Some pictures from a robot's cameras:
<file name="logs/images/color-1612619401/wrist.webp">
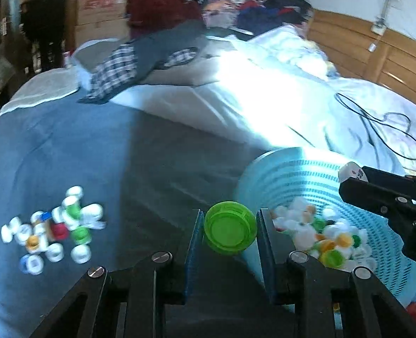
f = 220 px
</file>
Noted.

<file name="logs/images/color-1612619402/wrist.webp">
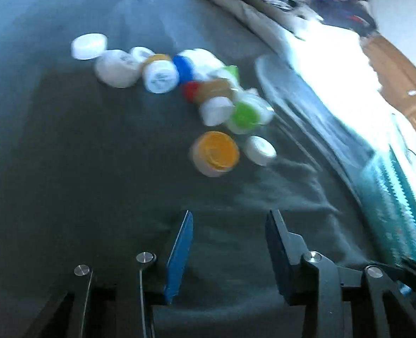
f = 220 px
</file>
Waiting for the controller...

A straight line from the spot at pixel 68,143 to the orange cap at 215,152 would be 11.2 cm long.
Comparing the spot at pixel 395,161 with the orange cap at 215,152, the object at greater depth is the spot at pixel 395,161.
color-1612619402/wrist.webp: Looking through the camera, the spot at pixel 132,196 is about 12.8 cm away.
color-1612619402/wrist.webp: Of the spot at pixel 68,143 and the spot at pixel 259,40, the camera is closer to the spot at pixel 68,143.
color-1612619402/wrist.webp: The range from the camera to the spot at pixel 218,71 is 22.1 cm.
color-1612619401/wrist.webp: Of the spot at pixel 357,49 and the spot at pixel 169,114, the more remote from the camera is the spot at pixel 357,49.
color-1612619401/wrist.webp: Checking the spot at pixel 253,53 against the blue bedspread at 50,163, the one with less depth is the blue bedspread at 50,163.
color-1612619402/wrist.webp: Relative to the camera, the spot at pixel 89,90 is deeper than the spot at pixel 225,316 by 3.7 cm.
